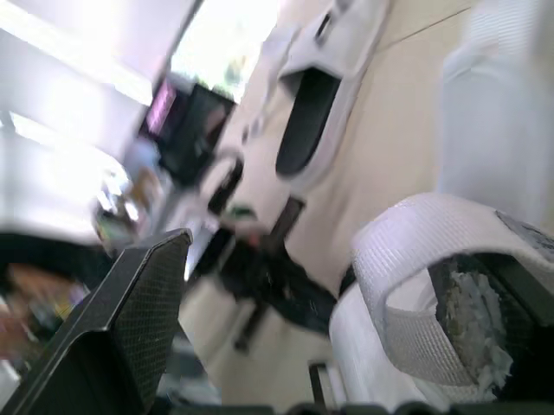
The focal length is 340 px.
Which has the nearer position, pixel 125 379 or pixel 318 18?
pixel 125 379

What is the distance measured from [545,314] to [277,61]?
41.2 centimetres

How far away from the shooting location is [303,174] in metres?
0.337

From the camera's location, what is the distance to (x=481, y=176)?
145 millimetres

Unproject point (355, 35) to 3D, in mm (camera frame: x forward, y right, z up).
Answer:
(331, 78, 176)

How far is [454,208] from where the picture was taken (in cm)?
7.8

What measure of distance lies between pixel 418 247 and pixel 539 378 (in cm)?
3.0

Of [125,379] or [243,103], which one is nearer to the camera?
[125,379]

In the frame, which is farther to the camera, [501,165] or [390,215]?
[501,165]

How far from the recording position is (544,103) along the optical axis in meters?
0.133

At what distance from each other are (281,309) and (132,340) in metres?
0.174

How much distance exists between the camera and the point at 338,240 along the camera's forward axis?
0.263m

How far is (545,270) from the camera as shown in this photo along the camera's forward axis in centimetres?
6.3

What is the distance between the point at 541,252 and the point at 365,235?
0.126 ft

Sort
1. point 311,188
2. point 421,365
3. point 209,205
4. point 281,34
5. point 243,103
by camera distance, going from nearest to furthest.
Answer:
point 421,365 < point 209,205 < point 311,188 < point 281,34 < point 243,103

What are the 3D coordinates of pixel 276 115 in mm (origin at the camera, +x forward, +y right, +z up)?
(476, 0, 136)

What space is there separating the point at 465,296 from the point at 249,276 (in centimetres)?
16.4

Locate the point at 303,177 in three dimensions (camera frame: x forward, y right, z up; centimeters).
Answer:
(33.9, 2.7, 3.4)

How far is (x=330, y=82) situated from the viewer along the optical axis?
1.116ft

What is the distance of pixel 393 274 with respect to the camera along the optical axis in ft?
0.247

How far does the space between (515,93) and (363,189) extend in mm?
133

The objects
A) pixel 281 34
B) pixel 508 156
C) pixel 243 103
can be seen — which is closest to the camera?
pixel 508 156

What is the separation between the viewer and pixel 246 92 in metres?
0.662
